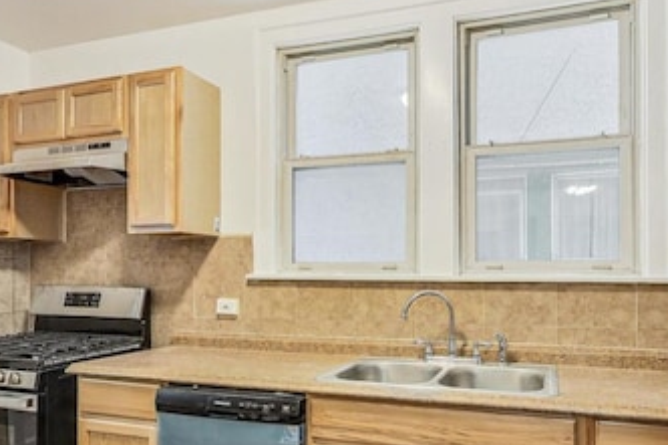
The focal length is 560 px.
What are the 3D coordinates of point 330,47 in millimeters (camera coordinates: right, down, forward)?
(-2, -831, 2821)

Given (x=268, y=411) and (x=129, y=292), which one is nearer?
(x=268, y=411)

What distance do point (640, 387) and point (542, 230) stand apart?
796mm

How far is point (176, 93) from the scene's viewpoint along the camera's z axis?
8.95 ft

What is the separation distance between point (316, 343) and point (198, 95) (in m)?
1.32

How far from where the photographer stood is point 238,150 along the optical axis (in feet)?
9.60

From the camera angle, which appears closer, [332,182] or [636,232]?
[636,232]

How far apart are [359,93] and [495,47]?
0.67 meters

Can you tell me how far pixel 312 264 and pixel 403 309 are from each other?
58cm

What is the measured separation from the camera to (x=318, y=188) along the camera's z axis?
9.25 ft

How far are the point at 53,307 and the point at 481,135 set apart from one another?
2.44 meters

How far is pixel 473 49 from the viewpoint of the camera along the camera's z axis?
2542 millimetres

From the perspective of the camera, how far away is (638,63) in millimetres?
2207

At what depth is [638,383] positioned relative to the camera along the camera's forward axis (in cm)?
180

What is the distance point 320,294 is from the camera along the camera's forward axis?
2.64 meters

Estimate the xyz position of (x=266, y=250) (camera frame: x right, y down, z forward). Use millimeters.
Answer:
(-321, 148, 2802)

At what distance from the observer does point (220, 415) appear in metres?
2.00

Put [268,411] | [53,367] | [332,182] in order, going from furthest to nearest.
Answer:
1. [332,182]
2. [53,367]
3. [268,411]

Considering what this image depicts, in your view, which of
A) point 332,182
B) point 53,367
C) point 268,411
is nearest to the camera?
point 268,411

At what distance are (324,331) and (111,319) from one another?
1.18 m

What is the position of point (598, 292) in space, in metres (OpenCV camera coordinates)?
(1.05, 0.28, 2.14)

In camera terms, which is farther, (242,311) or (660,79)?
(242,311)

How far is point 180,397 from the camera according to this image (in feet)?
6.83
